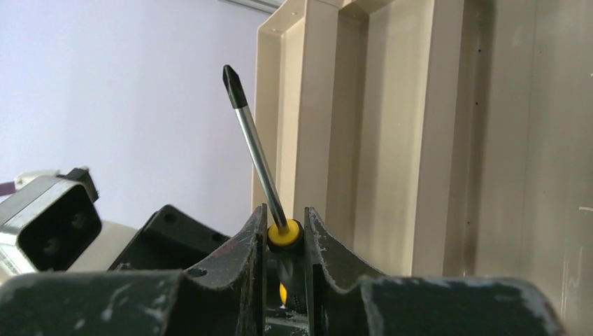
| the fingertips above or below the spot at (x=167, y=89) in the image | below |
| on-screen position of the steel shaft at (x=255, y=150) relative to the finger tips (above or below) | above |
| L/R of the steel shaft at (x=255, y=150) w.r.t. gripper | left |
